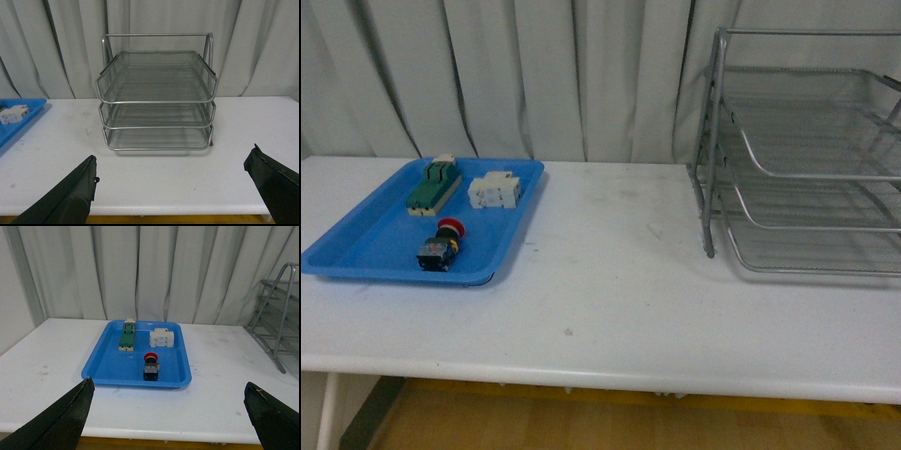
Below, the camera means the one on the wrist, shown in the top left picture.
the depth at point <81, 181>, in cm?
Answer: About 8.1 centimetres.
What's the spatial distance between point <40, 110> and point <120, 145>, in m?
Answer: About 0.375 metres.
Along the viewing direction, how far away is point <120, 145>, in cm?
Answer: About 52.8 centimetres.
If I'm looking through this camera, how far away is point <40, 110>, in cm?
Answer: About 68.8 centimetres.
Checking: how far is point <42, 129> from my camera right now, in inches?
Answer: About 23.6 inches.
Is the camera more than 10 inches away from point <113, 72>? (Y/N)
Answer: Y.
